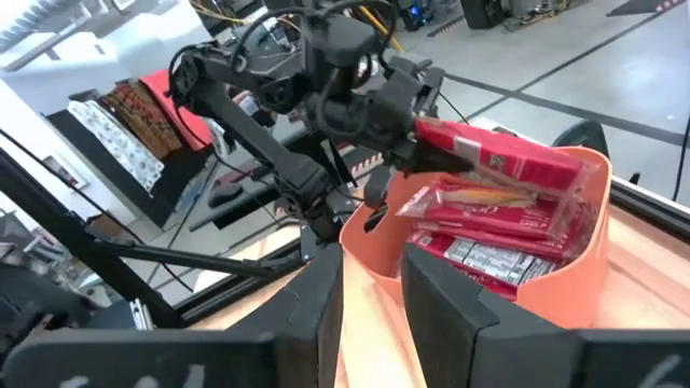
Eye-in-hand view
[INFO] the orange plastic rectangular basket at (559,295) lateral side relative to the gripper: Right.
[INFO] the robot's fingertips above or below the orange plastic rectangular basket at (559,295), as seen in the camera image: Above.
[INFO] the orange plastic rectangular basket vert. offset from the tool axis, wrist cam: Down: 0.117 meters.
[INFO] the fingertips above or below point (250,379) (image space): Above.
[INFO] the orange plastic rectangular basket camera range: 0.278 meters.
